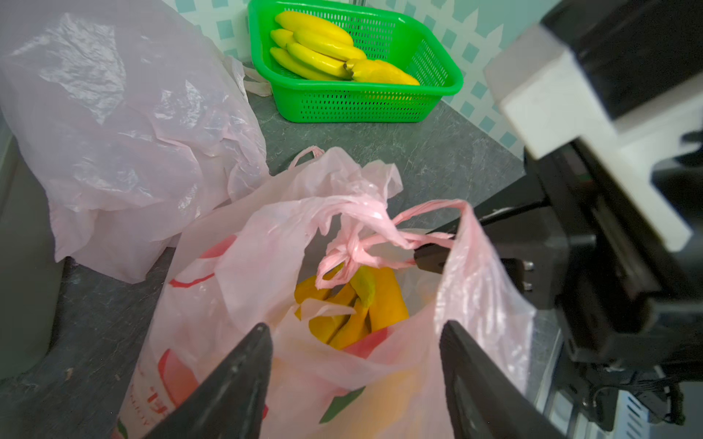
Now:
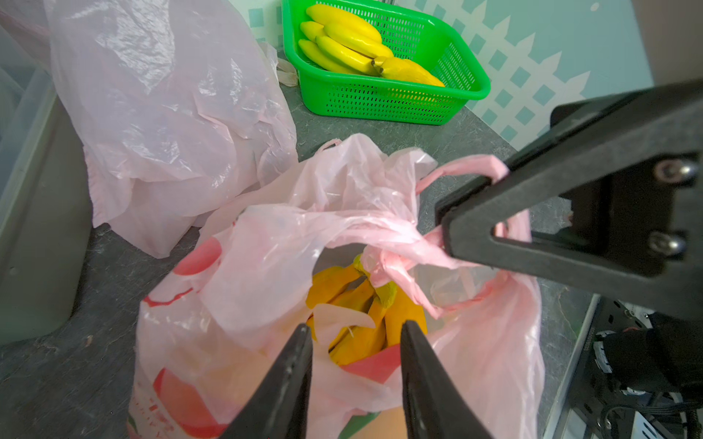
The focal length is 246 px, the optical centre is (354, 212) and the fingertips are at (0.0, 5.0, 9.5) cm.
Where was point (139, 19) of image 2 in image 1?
[84, 50]
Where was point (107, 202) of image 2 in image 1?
[69, 236]
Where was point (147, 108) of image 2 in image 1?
[100, 138]
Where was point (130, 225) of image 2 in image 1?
[99, 255]
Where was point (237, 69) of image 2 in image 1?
[193, 90]
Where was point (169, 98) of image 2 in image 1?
[126, 125]
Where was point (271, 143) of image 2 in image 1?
[239, 159]
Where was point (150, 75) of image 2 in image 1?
[102, 104]
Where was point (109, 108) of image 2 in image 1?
[58, 142]
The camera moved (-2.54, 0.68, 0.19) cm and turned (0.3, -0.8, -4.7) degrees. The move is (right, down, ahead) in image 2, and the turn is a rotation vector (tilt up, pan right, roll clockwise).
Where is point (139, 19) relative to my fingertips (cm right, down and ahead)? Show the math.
Match in image 1: (84, 50)
Lens distortion: small
Corrected for the turn = (84, 50) rotated by (-0.3, 0.8, 4.7) degrees = (106, 33)
Parallax in x = 106 - 139 = -33 px
Pixels from centre = 106 - 354 = -248 px
Depth = (focal length * move right - pixels from centre * move ahead) / parallax = (246 * (-2.54) - (-248) * 0.19) / (-33) = (-624.84 - (-47.12)) / (-33) = -577.72 / (-33) = 17.5 cm
Right of the camera ≈ -15.4 cm
Down from the camera ≈ -12.9 cm
From the fingertips = (right, down, depth) - fingertips = (-15.4, -12.9, 17.5) - (0.0, 5.0, 9.5) = (-15.4, -17.9, 8.0) cm
If I closed now, would that point be between the fingertips? no
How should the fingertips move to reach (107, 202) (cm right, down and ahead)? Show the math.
Match in image 1: (69, 236)
Lens distortion: small
Corrected for the turn = (69, 236) rotated by (-0.3, 0.8, 4.7) degrees = (76, 214)
Parallax in x = 76 - 107 = -31 px
Pixels from centre = 76 - 354 = -278 px
Depth = (focal length * move right - pixels from centre * move ahead) / parallax = (246 * (-2.54) - (-278) * 0.19) / (-31) = (-624.84 - (-52.82)) / (-31) = -572.02 / (-31) = 18.5 cm
Right of the camera = (x - centre x) * depth / focal length = (107 - 354) * 18.5 / 246 = -18.6 cm
Down from the camera = (y - centre y) * depth / focal length = (202 - 212) * 18.5 / 246 = -0.8 cm
From the fingertips = (right, down, depth) - fingertips = (-18.6, -0.8, 18.5) - (0.0, 5.0, 9.5) = (-18.6, -5.8, 9.0) cm
If I closed now, would that point be between the fingertips? no
